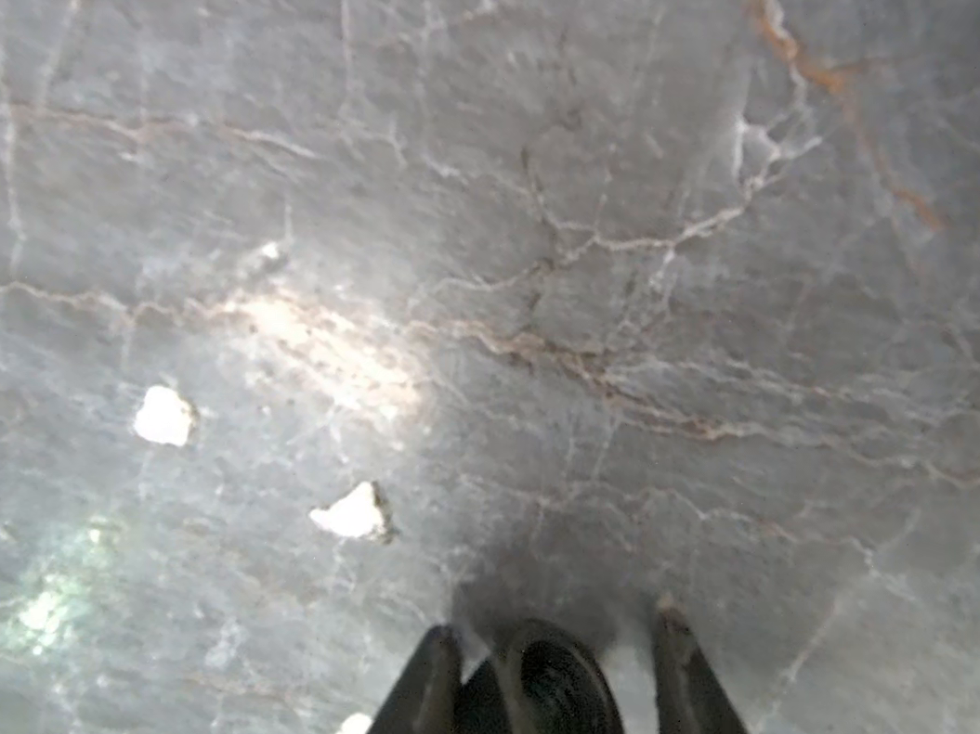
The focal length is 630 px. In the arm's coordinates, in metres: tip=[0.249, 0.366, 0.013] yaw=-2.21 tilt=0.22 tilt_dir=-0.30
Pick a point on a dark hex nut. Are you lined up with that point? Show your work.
Dark hex nut: at (538, 718)
Going straight down, the gripper lands at: (572, 674)
Gap right in the picture ≈ -0.005 m
Gap up in the picture ≈ 0.003 m
Picture right, in the arm's axes = (cos(yaw), sin(yaw)) = (cos(-2.21), sin(-2.21)) = (-0.597, -0.803)
Picture up, in the arm's axes = (-sin(yaw), cos(yaw)) = (0.803, -0.597)
Move = gap right × picture right + gap up × picture up = -0.005 × (-0.597, -0.803) + 0.003 × (0.803, -0.597) = (0.005, 0.002) m
Goal = tip + move = (0.249, 0.366) + (0.005, 0.002) = (0.254, 0.368) m
Distance to move = √(0.005² + 0.002²) = 0.005 m
Lined up (within 0.02 m)? 0.005 < 0.02, so yes
